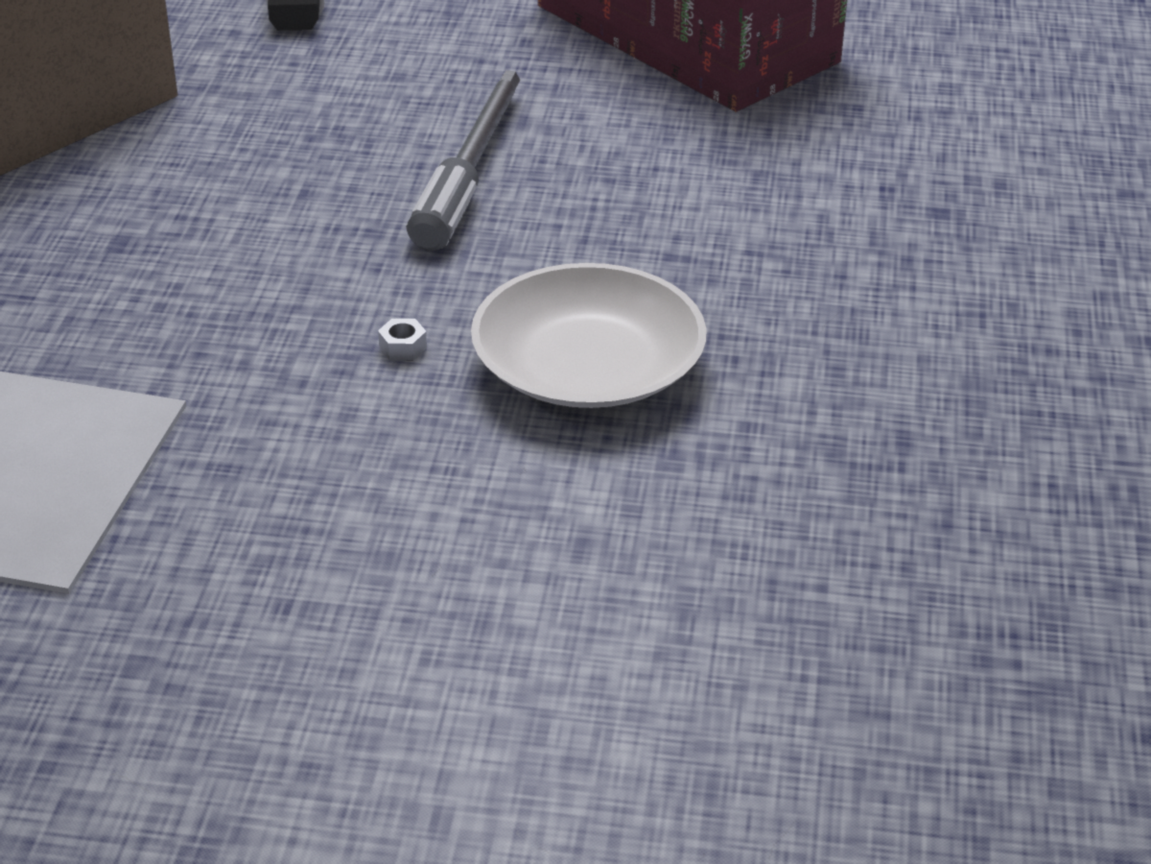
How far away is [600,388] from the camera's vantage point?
76.9cm

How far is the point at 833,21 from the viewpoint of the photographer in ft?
3.12

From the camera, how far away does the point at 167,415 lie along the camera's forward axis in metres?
0.76

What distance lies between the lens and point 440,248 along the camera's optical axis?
843mm

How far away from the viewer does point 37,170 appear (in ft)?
2.93

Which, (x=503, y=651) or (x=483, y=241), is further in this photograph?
(x=483, y=241)

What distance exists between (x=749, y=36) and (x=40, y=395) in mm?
355

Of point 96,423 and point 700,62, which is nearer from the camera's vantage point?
point 96,423

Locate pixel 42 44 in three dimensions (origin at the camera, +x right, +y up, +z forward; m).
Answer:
(-0.228, 0.165, 0.874)

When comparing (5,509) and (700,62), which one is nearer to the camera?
(5,509)

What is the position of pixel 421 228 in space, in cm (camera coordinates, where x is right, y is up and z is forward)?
(-6.3, 8.3, 83.6)

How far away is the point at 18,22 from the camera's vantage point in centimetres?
86.0

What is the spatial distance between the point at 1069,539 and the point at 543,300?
225 mm

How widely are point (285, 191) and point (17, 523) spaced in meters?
0.23

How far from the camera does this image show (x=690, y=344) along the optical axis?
30.56 inches

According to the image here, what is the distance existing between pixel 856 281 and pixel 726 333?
0.07 meters

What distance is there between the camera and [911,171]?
89.8 cm
